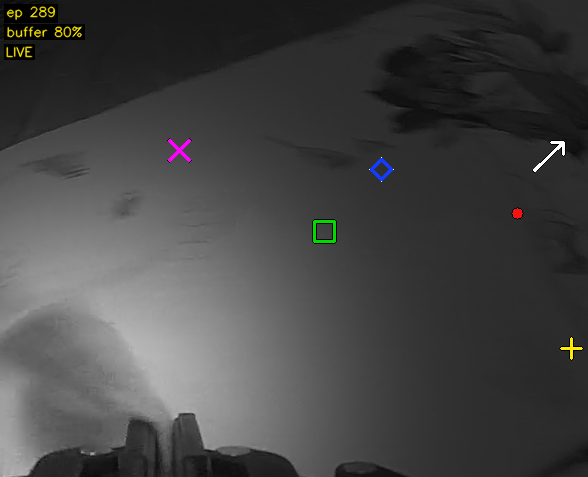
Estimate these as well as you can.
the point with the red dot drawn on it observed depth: 0.216 m.
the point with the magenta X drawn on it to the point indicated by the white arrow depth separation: 0.077 m.
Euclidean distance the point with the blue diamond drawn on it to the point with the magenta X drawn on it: 0.129 m.
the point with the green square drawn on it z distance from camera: 0.243 m.
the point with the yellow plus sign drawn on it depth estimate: 0.161 m.
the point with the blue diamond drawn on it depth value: 0.265 m.
